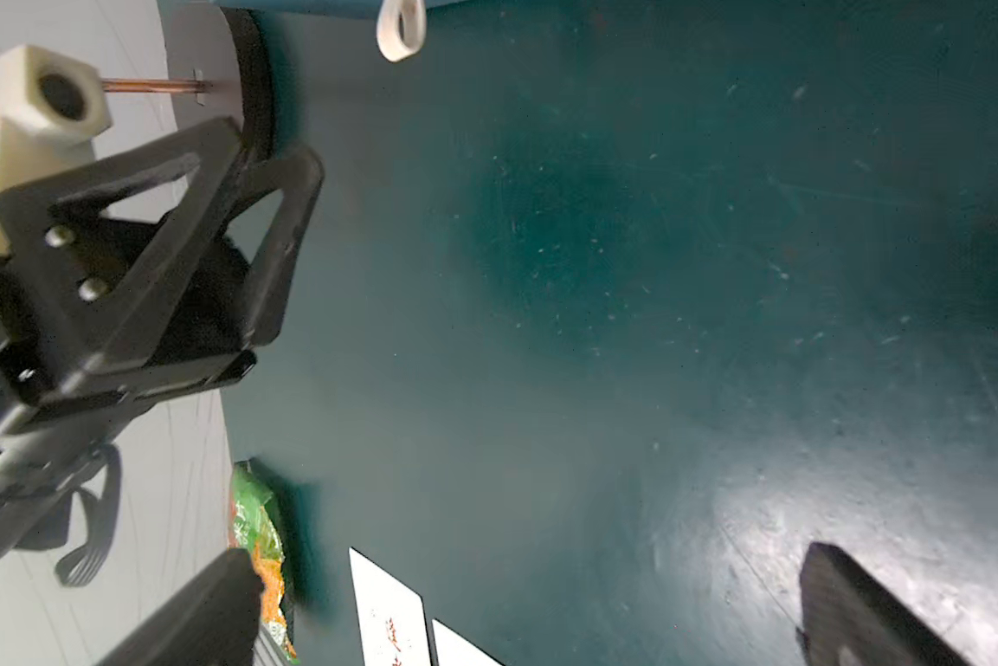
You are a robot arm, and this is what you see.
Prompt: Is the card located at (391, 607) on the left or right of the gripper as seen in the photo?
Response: left

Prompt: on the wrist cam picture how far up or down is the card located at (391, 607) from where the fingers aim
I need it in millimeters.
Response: down 250 millimetres

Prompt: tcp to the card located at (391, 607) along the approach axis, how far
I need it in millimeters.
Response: approx. 166 millimetres

